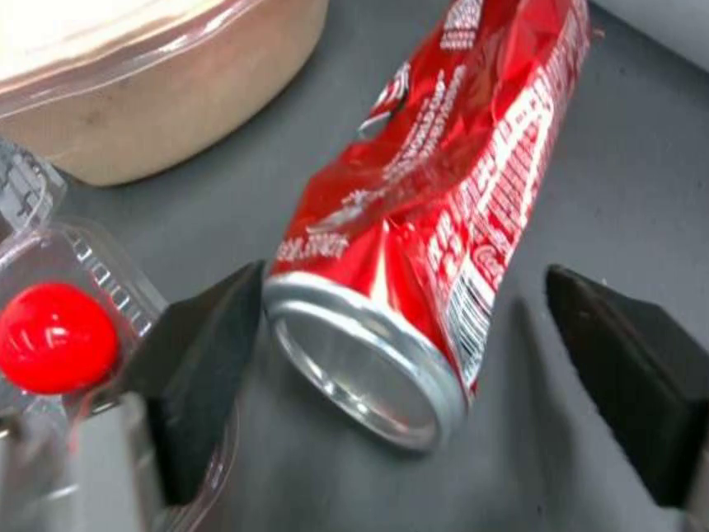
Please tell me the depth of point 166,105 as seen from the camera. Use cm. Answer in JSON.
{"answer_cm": 15.2}
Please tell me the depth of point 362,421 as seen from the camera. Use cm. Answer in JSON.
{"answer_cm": 11.2}
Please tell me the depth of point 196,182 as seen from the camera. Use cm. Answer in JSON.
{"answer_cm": 18.5}
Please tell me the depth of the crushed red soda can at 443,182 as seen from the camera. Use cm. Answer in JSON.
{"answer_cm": 9.7}
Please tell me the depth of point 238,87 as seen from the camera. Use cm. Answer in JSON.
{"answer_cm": 16.9}
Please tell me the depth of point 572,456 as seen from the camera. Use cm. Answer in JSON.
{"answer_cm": 11.0}
